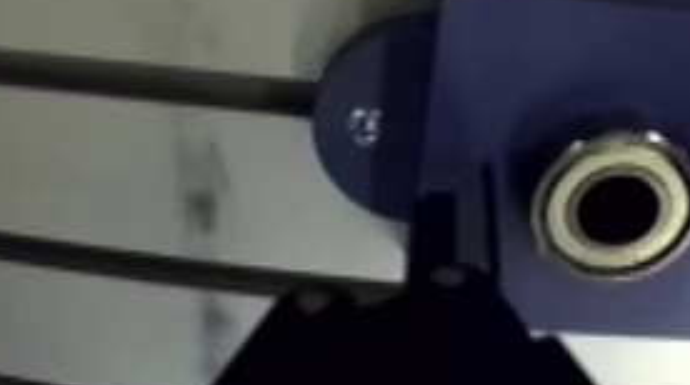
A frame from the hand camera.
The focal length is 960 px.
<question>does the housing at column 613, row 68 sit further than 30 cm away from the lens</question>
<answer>no</answer>
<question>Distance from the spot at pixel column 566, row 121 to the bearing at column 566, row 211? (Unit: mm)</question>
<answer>That's roughly 17 mm.</answer>
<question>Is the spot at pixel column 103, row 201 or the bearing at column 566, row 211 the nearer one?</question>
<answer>The closer one is the bearing at column 566, row 211.</answer>
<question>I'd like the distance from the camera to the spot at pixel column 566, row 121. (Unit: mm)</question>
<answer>Around 176 mm.</answer>
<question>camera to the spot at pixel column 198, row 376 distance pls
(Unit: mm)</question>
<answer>I'd estimate 250 mm.</answer>
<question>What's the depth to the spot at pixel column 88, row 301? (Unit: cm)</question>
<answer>I'd say 24.1 cm.</answer>
